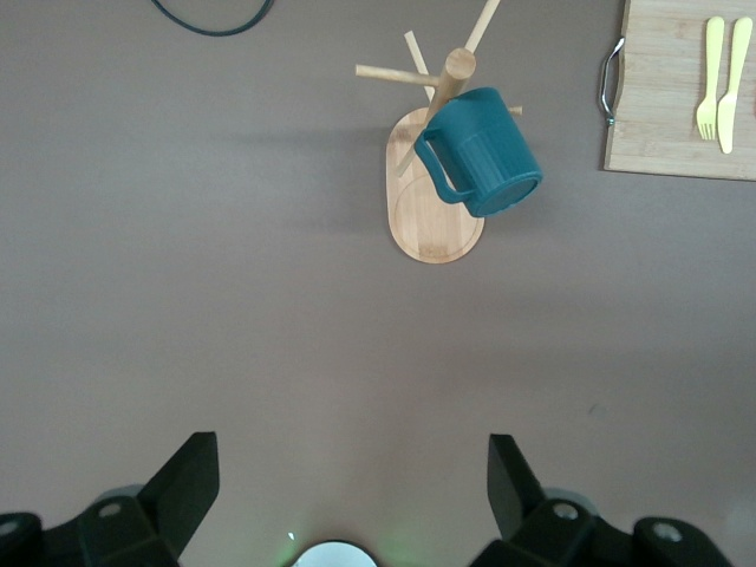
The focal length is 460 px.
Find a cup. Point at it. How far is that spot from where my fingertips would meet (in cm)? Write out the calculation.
Where the fingertips would meet: pixel (353, 461), depth: about 16.4 cm
Cup: pixel (474, 144), depth: about 41.4 cm
Forward = object depth - fingertip depth = 41.4 - 16.4 = 25.0 cm
Right of the fingertips: about 9.4 cm
Down from the fingertips: about -19.2 cm
Distance = sqrt(forward^2 + right^2 + down^2) = sqrt(25.0^2 + 9.4^2 + (-19.2)^2) = 32.9 cm
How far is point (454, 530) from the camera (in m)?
0.738
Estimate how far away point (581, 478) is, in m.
0.723
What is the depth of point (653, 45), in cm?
61.8
